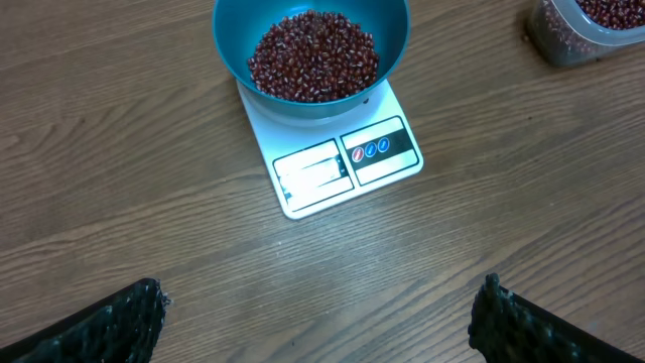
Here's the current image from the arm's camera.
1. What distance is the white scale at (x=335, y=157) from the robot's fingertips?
242 mm
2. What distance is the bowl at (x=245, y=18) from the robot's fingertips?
297 mm
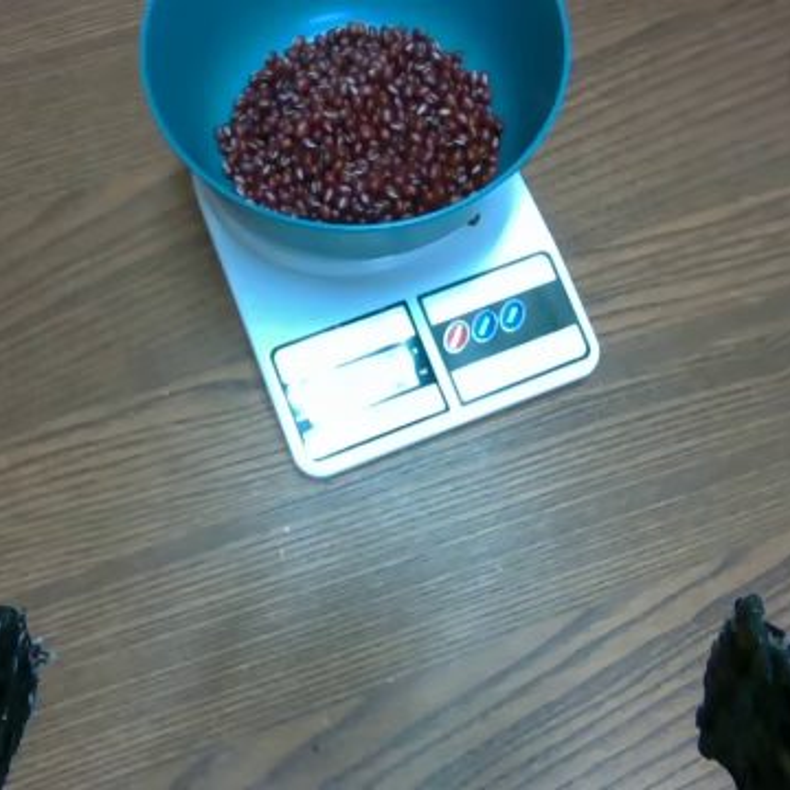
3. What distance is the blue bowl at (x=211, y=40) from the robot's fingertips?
297 mm
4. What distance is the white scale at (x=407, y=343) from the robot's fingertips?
242 mm
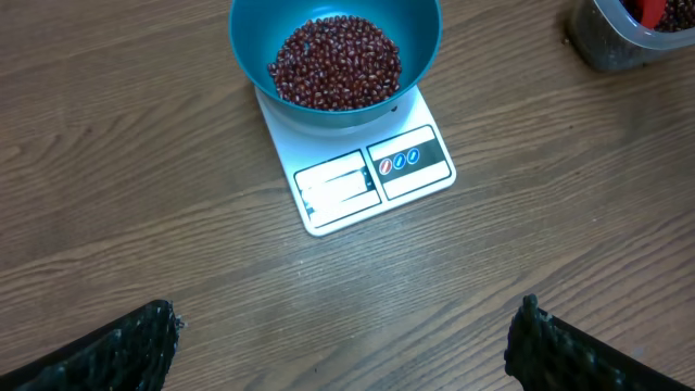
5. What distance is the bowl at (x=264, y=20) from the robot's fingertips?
296 mm
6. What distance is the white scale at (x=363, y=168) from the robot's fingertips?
243 mm
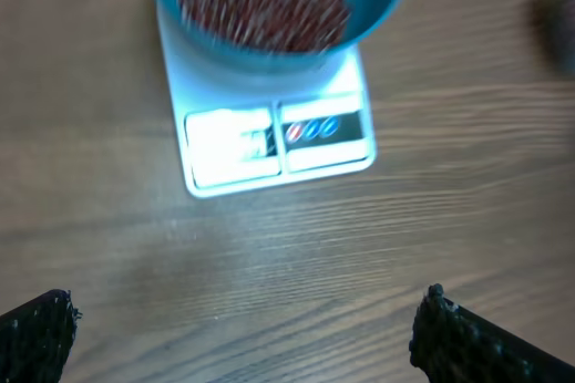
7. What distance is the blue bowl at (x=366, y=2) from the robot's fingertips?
239 mm
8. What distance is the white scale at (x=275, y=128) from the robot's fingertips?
200 mm
